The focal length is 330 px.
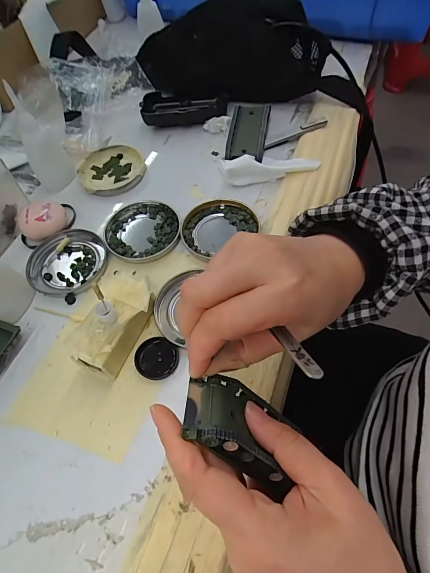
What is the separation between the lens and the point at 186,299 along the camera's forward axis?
17.3cm

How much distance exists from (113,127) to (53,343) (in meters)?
0.32

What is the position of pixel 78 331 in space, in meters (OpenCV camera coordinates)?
(-0.107, 0.036, 0.255)

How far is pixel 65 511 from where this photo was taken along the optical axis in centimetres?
22.1

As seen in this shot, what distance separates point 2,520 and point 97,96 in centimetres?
49.5

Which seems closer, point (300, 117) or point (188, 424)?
point (188, 424)

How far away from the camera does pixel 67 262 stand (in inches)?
13.27

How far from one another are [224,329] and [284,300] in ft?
0.11

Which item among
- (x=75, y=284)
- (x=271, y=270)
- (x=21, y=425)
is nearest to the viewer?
(x=271, y=270)

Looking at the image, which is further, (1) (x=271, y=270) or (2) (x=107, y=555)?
(2) (x=107, y=555)

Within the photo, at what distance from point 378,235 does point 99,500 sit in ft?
0.87

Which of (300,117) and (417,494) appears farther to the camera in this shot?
(300,117)

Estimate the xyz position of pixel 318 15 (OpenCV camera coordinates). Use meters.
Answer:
(0.156, -0.408, 0.521)

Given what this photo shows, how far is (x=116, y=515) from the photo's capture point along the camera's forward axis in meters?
0.22

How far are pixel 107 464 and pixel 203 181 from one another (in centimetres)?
31.0

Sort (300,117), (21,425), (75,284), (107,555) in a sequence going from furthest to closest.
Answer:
(300,117) > (75,284) > (21,425) > (107,555)

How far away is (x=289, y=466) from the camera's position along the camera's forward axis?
0.567 ft

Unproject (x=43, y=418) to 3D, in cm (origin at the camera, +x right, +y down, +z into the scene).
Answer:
(-13.7, 10.5, 25.5)

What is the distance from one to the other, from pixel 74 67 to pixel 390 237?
50.5 cm

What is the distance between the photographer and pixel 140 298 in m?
0.27

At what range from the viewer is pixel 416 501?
18.7 centimetres

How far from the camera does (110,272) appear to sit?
326mm

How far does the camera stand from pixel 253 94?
18.06 inches
